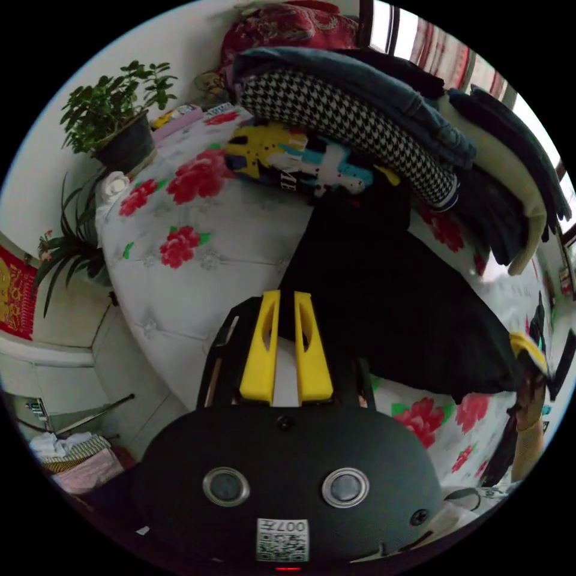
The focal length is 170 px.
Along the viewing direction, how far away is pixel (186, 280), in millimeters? 242 mm.
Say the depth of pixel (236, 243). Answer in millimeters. 262 mm.
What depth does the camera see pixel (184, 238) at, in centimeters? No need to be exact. 26 cm.
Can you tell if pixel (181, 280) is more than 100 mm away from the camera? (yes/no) Yes.
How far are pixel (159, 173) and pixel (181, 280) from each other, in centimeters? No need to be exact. 39 cm.
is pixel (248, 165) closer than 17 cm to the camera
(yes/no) No.
